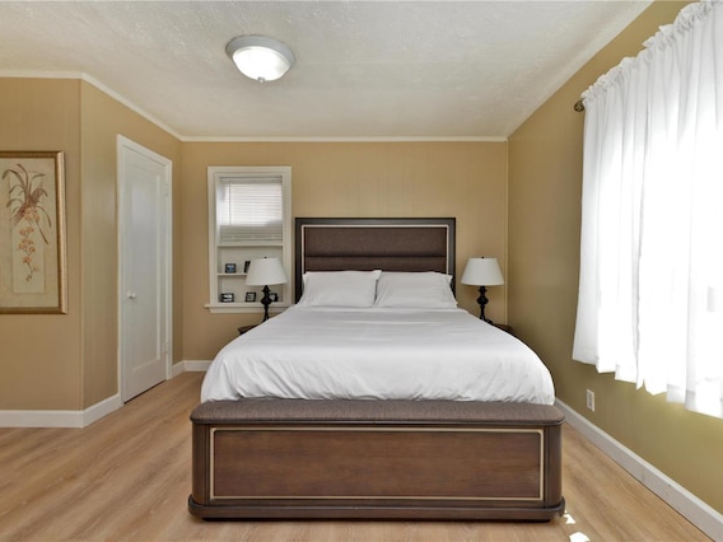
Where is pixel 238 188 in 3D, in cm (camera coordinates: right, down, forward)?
(-136, -91, 442)

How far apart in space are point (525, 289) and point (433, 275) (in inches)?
34.7

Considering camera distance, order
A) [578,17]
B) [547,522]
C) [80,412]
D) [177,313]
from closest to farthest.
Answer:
[547,522], [578,17], [80,412], [177,313]

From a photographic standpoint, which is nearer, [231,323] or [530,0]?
[530,0]

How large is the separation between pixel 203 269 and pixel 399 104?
2742 millimetres

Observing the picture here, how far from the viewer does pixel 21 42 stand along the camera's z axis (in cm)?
258

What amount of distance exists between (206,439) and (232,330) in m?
2.73

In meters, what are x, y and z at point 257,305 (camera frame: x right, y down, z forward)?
(-1.14, 0.39, 4.40)

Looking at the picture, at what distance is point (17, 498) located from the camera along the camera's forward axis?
2.06 metres

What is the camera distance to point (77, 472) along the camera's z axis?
2301 millimetres

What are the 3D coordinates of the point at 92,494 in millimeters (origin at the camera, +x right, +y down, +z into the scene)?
(-1387, 1153, 2082)

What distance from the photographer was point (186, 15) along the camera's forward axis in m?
2.24

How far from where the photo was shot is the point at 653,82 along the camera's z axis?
186 cm

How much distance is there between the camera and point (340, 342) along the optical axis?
212cm

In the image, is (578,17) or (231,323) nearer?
(578,17)

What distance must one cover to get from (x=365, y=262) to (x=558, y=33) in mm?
2587

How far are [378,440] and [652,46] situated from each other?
2.28m

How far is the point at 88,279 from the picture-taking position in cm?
304

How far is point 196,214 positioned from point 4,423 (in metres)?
2.43

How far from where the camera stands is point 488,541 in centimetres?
168

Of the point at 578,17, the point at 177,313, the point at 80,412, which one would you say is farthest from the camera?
the point at 177,313

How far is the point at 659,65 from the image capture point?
182 centimetres

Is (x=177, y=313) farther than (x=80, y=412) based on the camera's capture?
Yes
